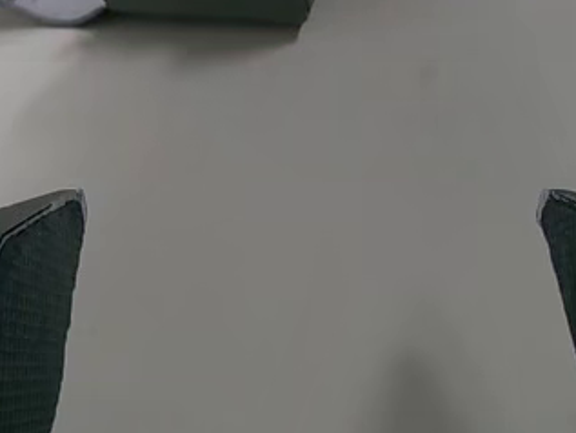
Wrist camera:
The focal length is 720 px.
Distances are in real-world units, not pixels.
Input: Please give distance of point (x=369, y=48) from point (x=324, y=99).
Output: 1.8cm.
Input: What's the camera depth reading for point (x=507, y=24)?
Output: 16.5cm.
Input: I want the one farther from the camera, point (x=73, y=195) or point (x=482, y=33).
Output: Point (x=482, y=33).
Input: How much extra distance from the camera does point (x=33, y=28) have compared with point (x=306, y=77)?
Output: 2.9cm.
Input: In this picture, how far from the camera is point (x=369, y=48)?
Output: 17.0cm.
